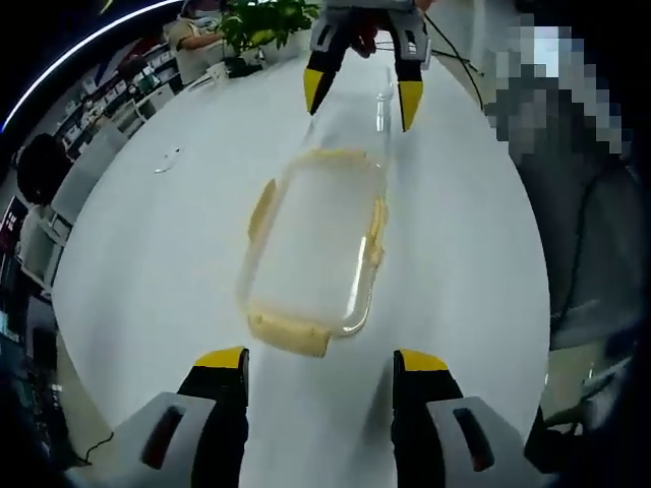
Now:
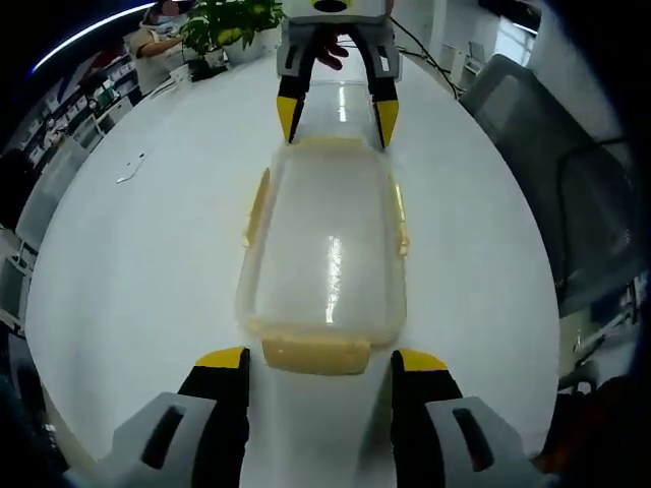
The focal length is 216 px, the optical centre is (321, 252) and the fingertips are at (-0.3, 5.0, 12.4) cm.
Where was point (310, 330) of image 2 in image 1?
[287, 315]
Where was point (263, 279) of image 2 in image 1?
[259, 271]
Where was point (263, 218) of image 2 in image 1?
[267, 220]
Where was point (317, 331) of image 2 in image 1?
[293, 316]
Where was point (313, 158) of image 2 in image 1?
[320, 168]
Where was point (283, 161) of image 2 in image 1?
[293, 169]
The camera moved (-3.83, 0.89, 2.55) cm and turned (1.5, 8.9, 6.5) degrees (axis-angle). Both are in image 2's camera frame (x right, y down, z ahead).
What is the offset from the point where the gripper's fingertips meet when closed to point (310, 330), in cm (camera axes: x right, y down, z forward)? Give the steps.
In image 1: (287, 315)
Lens distortion: small
Without the rotation = (287, 315) rotated by (-1.5, -8.9, -6.5) degrees = (259, 329)
Shift in x = 259 - 310 = -51 px
Pixels from centre = 259 - 321 = -62 px
Depth = (focal length · move right - pixels from centre · move ahead) / shift = (216 · (-3.83) - (-62) · 2.55) / (-51) = (-827.28 - (-158.1)) / (-51) = -669.18 / (-51) = 13.1 cm
Right of the camera ≈ -0.7 cm
Down from the camera ≈ 5.0 cm
From the fingertips = (right, down, depth) - fingertips = (-0.7, 5.0, 13.1) - (-0.3, 5.0, 12.4) = (-0.4, 0.0, 0.7) cm
Between the fingers? maybe
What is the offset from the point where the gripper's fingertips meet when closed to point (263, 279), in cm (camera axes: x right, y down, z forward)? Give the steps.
In image 1: (259, 271)
Lens distortion: small
Without the rotation = (259, 271) rotated by (-1.5, -8.9, -6.5) degrees = (224, 287)
Shift in x = 224 - 263 = -39 px
Pixels from centre = 224 - 321 = -97 px
Depth = (focal length · move right - pixels from centre · move ahead) / shift = (216 · (-3.83) - (-97) · 2.55) / (-39) = (-827.28 - (-247.35)) / (-39) = -579.93 / (-39) = 14.9 cm
Right of the camera = (x - centre x) · depth / focal length = (263 - 321) · 14.9 / 216 = -4.0 cm
Down from the camera = (y - centre y) · depth / focal length = (279 - 252) · 14.9 / 216 = 1.9 cm
From the fingertips = (right, down, depth) - fingertips = (-4.0, 1.9, 14.9) - (-0.3, 5.0, 12.4) = (-3.7, -3.1, 2.5) cm
Between the fingers? no
